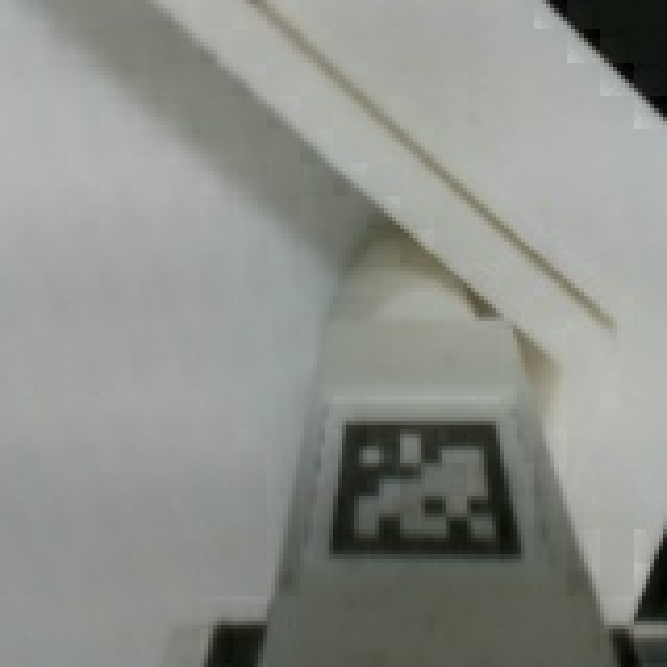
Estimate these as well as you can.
Operator: Taking the surface at (531, 531) as the closer one, how much farther is the surface at (52, 72) in centimeters? Round it. Answer in a sentence.
Robot: The surface at (52, 72) is farther by 6 centimeters.
Operator: Taking the surface at (569, 343) as the closer one, how much farther is the surface at (22, 552) in centimeters? Round it. Answer in a sentence.
Robot: The surface at (22, 552) is farther by 4 centimeters.
Operator: Taking the surface at (573, 156) as the closer one, how much farther is the surface at (168, 352) in centimeters? Round it. Answer in a sentence.
Robot: The surface at (168, 352) is farther by 3 centimeters.
Operator: Camera-to-surface at (77, 185) range in centimeters? Round it. Tell me briefly.
Robot: 13 centimeters, roughly.
Operator: how far apart the surface at (569, 343) and the surface at (77, 185)
[centimeters] Round it. Tell me briefly.
Robot: Estimated: 10 centimeters.
Operator: How far is the surface at (573, 156) to the surface at (52, 72) in centimeters? Round it. Tell me briefly.
Robot: About 10 centimeters apart.
